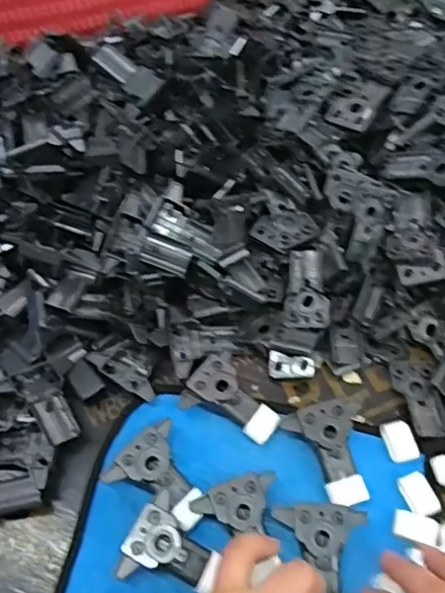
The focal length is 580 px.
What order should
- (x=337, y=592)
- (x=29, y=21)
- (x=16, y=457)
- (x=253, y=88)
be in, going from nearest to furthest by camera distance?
(x=337, y=592), (x=16, y=457), (x=253, y=88), (x=29, y=21)

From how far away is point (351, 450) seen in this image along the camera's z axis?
412 mm

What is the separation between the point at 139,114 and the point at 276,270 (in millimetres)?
166

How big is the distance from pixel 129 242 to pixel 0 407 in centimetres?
14.9

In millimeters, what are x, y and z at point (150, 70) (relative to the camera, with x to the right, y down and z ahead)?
(-57, -177, 451)

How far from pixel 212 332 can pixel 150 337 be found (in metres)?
0.05

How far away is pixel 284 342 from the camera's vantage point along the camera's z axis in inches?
17.54

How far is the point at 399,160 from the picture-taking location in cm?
46.1

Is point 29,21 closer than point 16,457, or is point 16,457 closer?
point 16,457

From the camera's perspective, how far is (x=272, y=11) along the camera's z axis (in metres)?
0.59

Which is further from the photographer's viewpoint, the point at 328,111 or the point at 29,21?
the point at 29,21

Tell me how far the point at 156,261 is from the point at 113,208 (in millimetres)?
50

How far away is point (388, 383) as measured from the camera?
446 millimetres

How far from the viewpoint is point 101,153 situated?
43.8 centimetres

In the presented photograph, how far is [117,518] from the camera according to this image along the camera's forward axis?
1.286 ft

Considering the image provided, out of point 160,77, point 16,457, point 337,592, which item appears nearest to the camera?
point 337,592

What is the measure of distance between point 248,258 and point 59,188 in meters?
0.16

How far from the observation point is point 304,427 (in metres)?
0.40

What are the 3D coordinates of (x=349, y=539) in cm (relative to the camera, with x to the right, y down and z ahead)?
(8.0, 15.4, 37.9)

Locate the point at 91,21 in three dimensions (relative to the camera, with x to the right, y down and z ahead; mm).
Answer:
(-134, -282, 587)

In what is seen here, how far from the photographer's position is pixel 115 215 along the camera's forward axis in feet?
1.39

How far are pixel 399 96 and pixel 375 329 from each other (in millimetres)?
187

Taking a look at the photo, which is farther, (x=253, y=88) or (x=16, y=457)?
(x=253, y=88)
